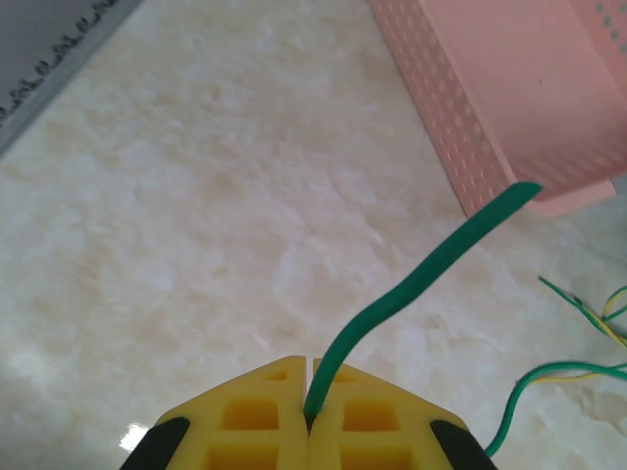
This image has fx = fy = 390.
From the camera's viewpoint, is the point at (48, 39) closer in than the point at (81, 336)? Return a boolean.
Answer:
False
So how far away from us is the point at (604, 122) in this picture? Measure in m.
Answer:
0.35 metres.
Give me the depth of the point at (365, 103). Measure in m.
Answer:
0.34 metres.
